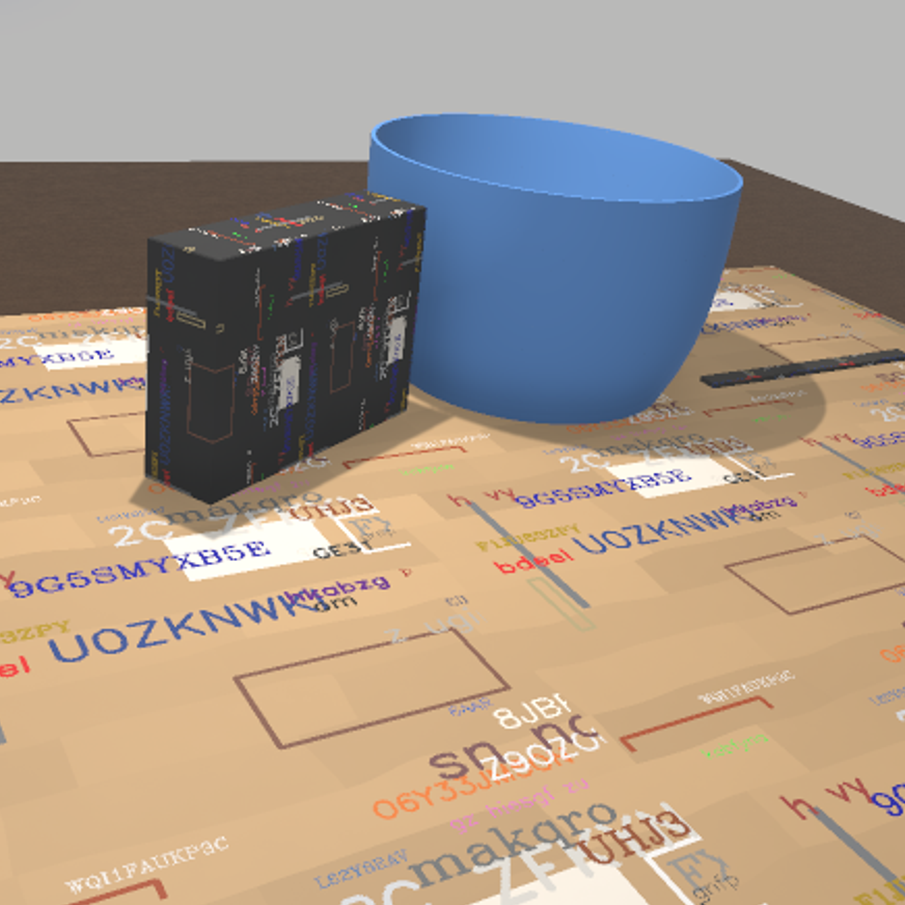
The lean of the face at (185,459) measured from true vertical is 0 degrees.
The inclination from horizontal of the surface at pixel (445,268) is 86 degrees.
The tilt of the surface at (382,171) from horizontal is 90 degrees.
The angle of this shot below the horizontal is 25 degrees.
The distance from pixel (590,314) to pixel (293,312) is 0.190 m.
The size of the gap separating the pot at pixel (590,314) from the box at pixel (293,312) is 0.004 m.
